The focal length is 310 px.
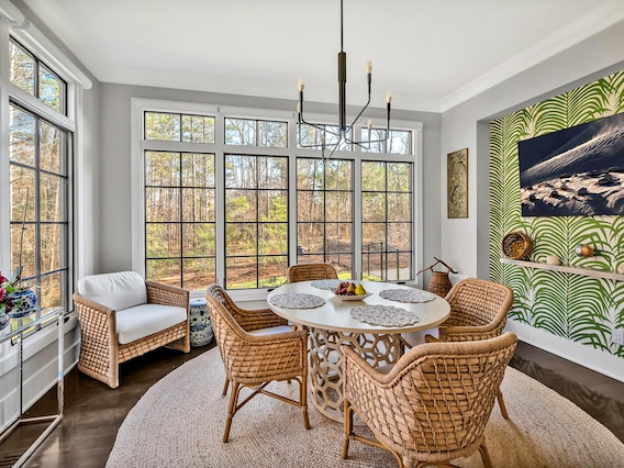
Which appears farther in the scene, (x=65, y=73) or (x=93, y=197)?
(x=93, y=197)

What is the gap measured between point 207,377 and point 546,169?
362 cm

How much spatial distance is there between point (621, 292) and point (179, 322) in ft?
12.2

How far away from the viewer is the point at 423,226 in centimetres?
409

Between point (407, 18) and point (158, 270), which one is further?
point (158, 270)

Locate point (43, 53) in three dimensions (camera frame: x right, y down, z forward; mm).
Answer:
(-1998, -1341, 2229)

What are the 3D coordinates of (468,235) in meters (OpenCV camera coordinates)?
(1.82, 0.02, 3.70)

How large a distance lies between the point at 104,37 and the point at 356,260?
3.34 metres

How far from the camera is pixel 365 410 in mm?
1376

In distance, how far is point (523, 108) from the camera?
329 cm

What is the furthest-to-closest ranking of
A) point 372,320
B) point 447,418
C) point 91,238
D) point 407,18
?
1. point 91,238
2. point 407,18
3. point 372,320
4. point 447,418

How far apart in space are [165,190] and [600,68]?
13.0 ft

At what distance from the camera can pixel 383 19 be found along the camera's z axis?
94.3 inches

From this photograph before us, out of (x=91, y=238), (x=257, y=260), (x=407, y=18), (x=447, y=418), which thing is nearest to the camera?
(x=447, y=418)

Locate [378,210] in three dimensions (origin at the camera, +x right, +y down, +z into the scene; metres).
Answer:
(0.85, -0.30, 4.03)

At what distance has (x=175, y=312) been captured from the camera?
2737mm

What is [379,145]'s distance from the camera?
3.97 metres

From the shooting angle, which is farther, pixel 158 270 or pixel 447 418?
pixel 158 270

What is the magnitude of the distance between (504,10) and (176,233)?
11.4 ft

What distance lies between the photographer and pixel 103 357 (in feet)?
7.53

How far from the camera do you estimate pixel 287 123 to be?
3.67 metres

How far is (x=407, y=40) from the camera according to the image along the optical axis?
2.69m

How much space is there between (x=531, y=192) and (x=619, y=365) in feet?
5.33
